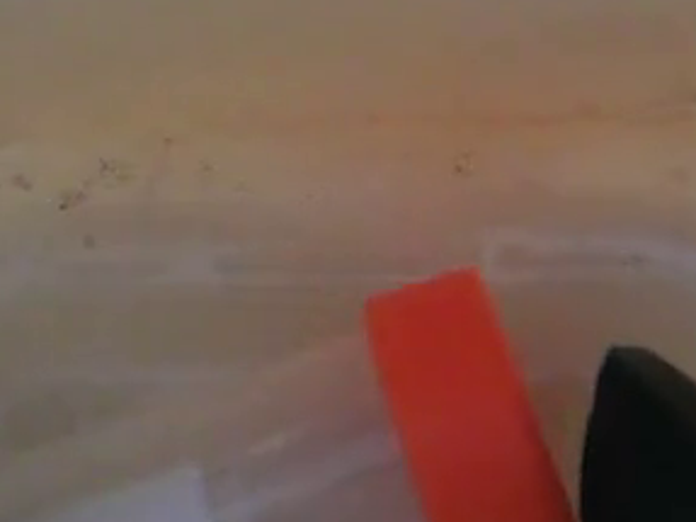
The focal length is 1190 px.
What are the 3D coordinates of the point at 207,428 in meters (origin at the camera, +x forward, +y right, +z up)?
(0.149, -0.017, -0.020)

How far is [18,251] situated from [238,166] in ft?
0.10

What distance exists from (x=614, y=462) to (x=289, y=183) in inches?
2.15

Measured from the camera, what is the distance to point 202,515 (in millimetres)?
148

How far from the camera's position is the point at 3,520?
149mm

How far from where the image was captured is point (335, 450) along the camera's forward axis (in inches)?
5.81

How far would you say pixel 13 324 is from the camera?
0.492ft

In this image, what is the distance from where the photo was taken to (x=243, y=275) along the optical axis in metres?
0.15

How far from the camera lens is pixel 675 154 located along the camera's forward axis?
144mm

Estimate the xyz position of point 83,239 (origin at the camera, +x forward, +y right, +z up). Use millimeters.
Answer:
(150, -33, 3)

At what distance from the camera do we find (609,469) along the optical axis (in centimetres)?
11.2

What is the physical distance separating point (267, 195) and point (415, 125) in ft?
0.07

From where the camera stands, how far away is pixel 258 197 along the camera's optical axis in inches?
5.84

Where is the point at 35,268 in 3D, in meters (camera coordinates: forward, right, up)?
(0.150, -0.040, -0.001)

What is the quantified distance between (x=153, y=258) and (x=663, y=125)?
6.3 centimetres

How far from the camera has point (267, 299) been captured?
14.9 centimetres

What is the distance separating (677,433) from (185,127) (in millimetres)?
63

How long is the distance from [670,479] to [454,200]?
2.10 inches
